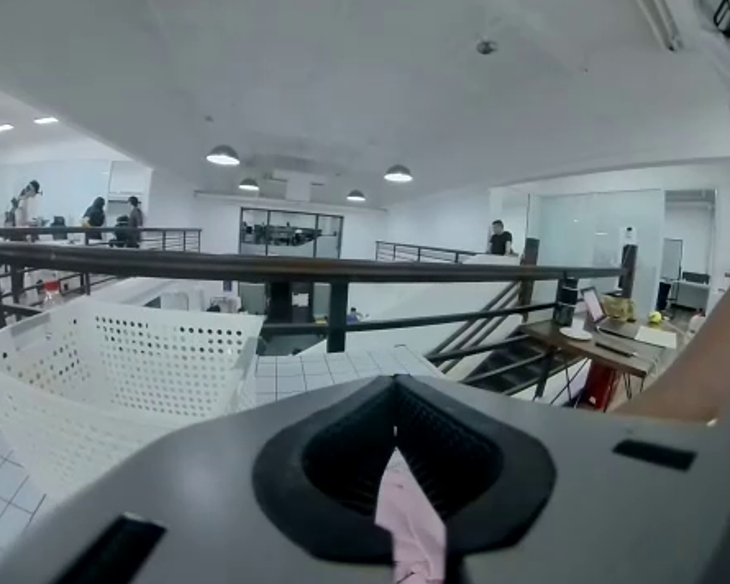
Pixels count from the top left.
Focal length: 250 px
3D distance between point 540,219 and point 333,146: 4.72 metres
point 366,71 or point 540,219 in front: point 366,71
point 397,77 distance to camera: 2.60 metres
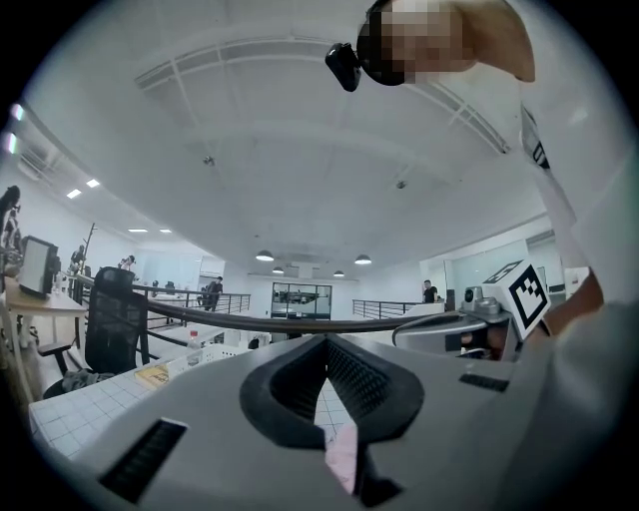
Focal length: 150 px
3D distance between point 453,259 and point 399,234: 2.15 metres
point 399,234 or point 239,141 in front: point 239,141
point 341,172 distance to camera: 2.74 metres
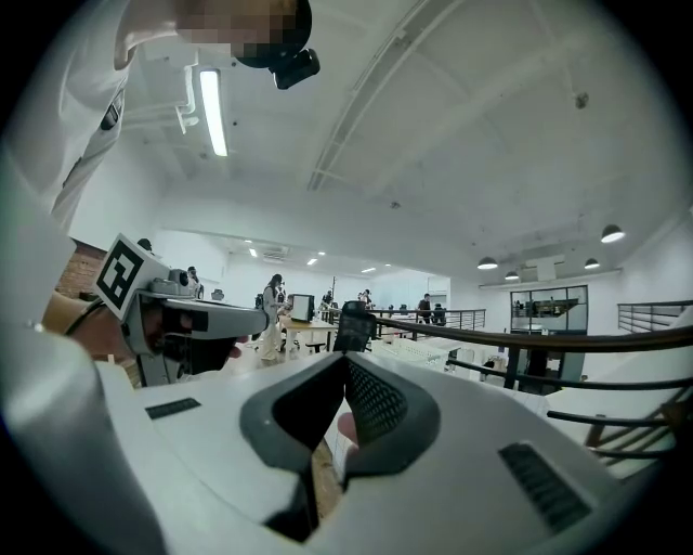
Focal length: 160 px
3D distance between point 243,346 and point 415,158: 4.84 metres
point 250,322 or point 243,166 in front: point 250,322
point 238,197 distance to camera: 2.54 metres
